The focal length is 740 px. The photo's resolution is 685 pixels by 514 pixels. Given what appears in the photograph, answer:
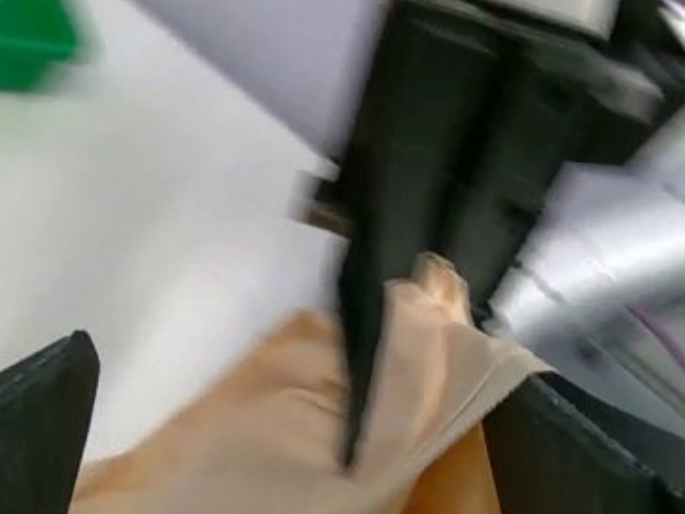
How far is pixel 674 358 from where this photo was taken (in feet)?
2.905

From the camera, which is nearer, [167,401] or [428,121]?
[428,121]

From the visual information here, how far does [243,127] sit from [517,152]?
552mm

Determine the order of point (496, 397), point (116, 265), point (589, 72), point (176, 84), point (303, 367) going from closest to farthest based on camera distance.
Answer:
point (496, 397)
point (589, 72)
point (303, 367)
point (116, 265)
point (176, 84)

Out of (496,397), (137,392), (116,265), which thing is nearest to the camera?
(496,397)

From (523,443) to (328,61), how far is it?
685mm

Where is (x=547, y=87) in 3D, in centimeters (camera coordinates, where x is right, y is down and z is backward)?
(5.3, -4.4, -19.3)

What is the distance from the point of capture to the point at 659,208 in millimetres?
502

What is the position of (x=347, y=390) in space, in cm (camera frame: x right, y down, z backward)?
(0.1, 3.9, -21.9)

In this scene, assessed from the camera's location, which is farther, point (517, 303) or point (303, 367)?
point (517, 303)

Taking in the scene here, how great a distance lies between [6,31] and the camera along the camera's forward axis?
598 millimetres

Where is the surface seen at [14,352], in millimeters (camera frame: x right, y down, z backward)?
(-208, 60, -459)

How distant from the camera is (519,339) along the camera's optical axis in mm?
505

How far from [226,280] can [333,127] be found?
0.277 metres

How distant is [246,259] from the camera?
0.627m

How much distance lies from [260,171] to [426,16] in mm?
519

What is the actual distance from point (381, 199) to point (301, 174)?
1.766 feet

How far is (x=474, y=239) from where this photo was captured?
0.686 ft

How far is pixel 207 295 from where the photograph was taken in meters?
0.580

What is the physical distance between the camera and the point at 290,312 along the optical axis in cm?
62.4

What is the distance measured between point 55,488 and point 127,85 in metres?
0.585

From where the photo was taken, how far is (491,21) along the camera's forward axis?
0.197 metres

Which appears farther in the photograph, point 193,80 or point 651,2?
point 193,80
